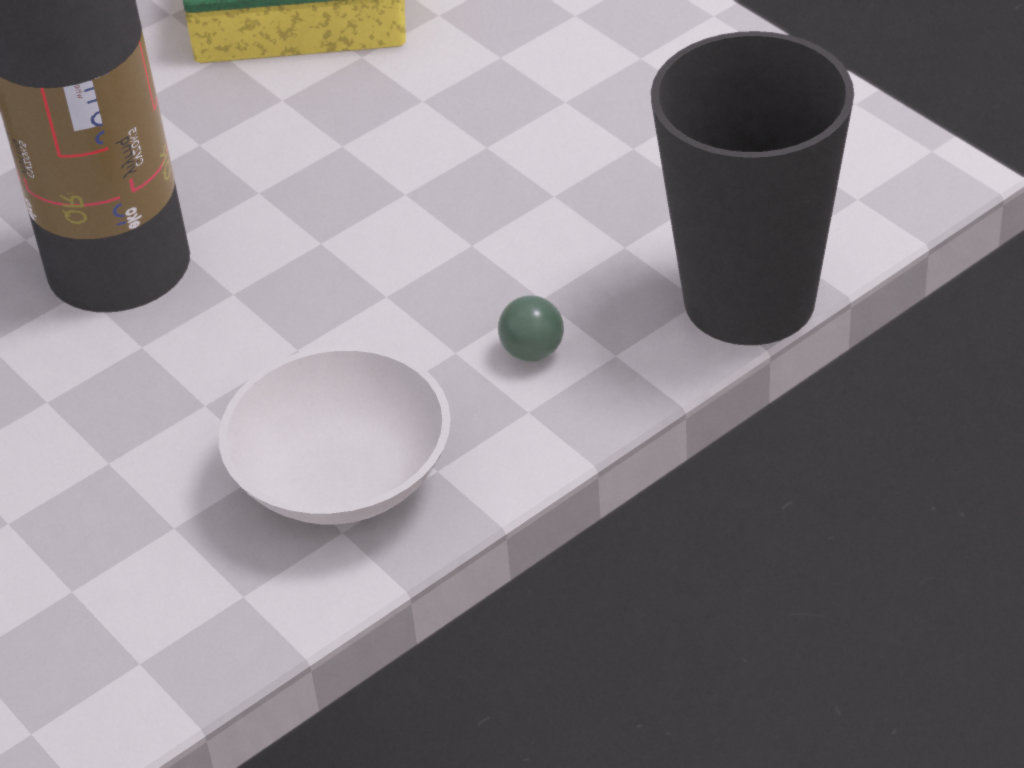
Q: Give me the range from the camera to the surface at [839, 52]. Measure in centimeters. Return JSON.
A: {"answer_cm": 221.9}
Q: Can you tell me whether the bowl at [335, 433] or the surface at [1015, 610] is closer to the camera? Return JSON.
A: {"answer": "bowl at [335, 433]"}
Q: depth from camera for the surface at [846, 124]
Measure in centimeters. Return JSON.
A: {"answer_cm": 84.8}
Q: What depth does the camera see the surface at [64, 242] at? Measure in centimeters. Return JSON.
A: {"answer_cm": 92.7}
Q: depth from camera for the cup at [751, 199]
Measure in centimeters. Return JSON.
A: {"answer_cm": 84.9}
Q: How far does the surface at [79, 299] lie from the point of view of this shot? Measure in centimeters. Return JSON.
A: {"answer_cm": 94.9}
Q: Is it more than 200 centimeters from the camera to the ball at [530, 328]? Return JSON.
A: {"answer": false}
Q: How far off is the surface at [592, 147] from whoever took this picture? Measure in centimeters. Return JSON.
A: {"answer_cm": 100.5}
